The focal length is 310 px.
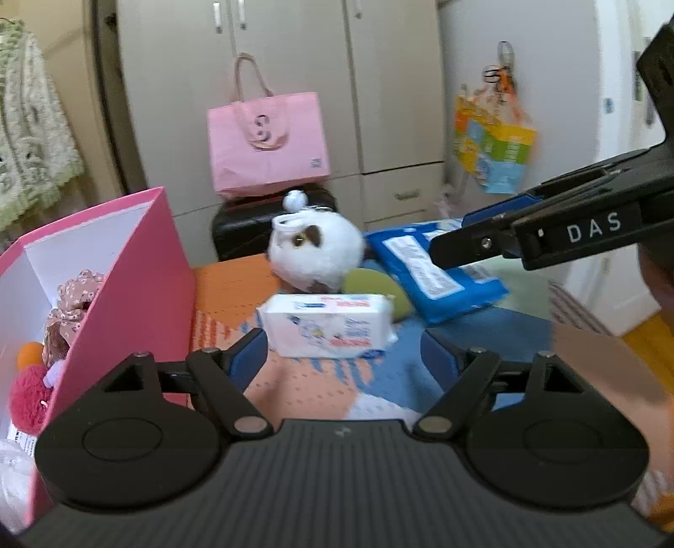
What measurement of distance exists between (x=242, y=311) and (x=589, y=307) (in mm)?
918

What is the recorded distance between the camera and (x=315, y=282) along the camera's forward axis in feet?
0.800

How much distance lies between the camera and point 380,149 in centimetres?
102.4

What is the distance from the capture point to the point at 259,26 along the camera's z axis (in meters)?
0.709

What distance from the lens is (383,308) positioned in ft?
0.651

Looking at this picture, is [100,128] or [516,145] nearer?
[516,145]

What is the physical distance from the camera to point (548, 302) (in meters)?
0.236

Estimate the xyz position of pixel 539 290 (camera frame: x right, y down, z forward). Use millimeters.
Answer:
(187, 28, 252)

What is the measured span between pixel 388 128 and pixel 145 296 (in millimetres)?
993

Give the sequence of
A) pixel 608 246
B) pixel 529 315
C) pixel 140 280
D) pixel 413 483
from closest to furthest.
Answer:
pixel 413 483
pixel 608 246
pixel 140 280
pixel 529 315

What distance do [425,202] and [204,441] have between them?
1.220 m

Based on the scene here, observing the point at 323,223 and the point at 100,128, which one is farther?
the point at 100,128

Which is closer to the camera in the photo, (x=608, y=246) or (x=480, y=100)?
(x=608, y=246)

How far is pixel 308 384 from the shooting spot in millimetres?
197

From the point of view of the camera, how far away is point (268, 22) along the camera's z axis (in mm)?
711

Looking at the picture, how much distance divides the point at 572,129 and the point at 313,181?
2.262 ft

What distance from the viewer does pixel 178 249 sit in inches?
10.30

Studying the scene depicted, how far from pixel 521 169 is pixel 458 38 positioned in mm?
536

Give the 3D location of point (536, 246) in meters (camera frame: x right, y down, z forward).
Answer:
(0.071, -0.005, 0.099)

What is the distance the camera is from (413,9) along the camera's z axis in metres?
0.792

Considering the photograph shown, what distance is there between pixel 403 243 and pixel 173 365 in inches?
9.23

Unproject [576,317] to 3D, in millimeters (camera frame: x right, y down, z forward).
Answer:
(206, 50, 215)

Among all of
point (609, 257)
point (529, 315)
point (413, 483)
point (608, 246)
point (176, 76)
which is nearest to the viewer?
point (413, 483)
